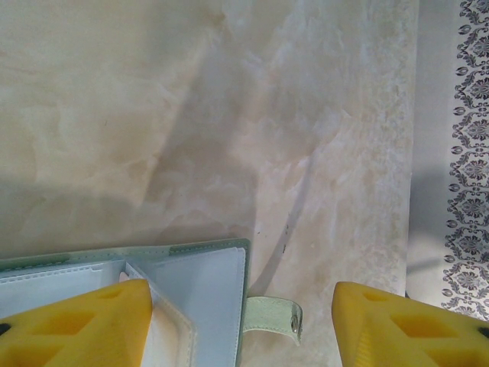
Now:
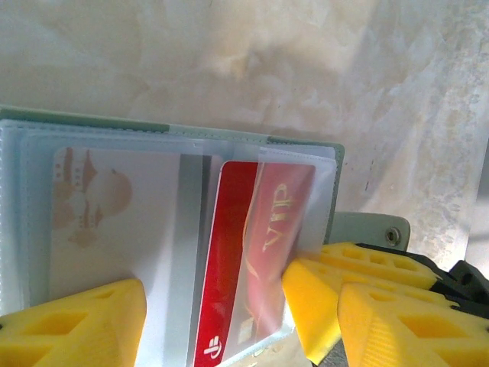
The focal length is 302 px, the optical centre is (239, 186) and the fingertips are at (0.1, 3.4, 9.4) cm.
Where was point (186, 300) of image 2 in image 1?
out of view
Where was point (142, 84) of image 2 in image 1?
[38, 197]
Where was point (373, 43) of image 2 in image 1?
[275, 128]
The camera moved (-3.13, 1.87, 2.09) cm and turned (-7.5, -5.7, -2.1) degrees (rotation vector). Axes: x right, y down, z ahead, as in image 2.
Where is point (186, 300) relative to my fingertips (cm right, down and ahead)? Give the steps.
Match in image 1: out of view, so can't triangulate
Depth by eye ≈ 10.5 cm
Right of the camera = (x − centre x) × depth / focal length = (186 − 239) × 10.5 / 302 = -1.8 cm
Down from the camera = (y − centre y) × depth / focal length = (300 − 186) × 10.5 / 302 = 4.0 cm
From the fingertips = (right, down, depth) − fingertips = (-1.8, 4.0, 10.5) − (0.1, 3.4, 9.4) = (-1.9, 0.6, 1.1) cm
Between the fingers? maybe
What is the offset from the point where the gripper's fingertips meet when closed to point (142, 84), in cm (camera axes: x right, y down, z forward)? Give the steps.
Match in image 1: (38, 197)
Lens distortion: small
With the camera's turn undone = (38, 197) rotated by (7.5, 5.7, 2.1) degrees = (78, 151)
Shift in y = 151 − 84 = 67 px
Pixels from centre = 151 − 186 = -35 px
Depth = (focal length × move down − pixels from centre × move ahead) / shift = (302 × 1.87 − (-35) × 2.09) / 67 = (564.74 − (-73.15)) / 67 = 637.89 / 67 = 9.5 cm
Right of the camera = (x − centre x) × depth / focal length = (142 − 239) × 9.5 / 302 = -3.1 cm
Down from the camera = (y − centre y) × depth / focal length = (84 − 186) × 9.5 / 302 = -3.2 cm
From the fingertips = (right, down, depth) − fingertips = (-3.1, -3.2, 9.5) − (0.1, 3.4, 9.4) = (-3.2, -6.6, 0.1) cm
Between the fingers? no
